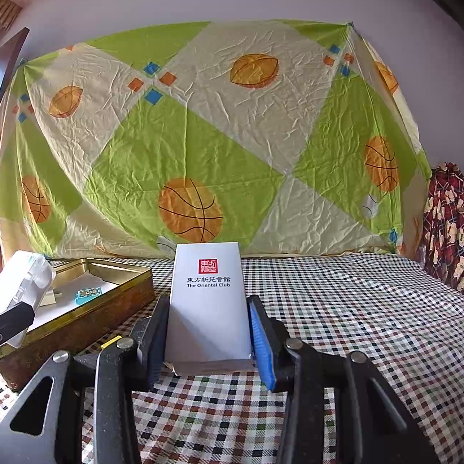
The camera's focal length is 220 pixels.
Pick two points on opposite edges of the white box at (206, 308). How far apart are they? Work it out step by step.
Physical size ≈ 3.9 cm
Edges: (169, 310), (246, 306)
Size in the image = sqrt((246 - 169)^2 + (310 - 306)^2) = 77 px
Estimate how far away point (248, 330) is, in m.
0.10
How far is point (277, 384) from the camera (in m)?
0.06
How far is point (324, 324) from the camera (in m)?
0.25
